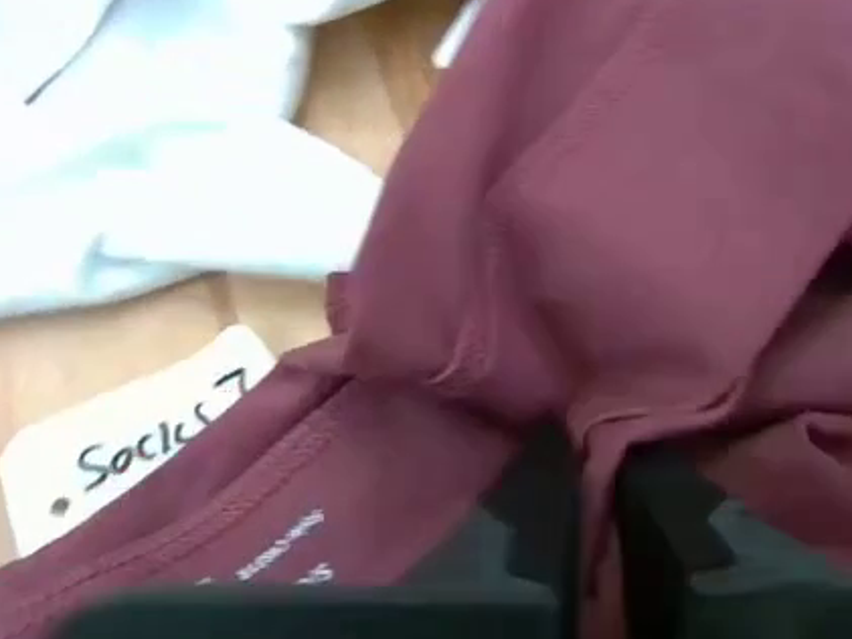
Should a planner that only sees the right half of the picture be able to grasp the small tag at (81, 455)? no
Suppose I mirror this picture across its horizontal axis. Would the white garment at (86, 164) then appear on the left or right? left
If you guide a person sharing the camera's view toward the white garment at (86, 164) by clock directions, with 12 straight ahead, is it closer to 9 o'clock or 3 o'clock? 9 o'clock
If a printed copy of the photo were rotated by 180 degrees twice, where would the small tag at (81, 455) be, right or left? left
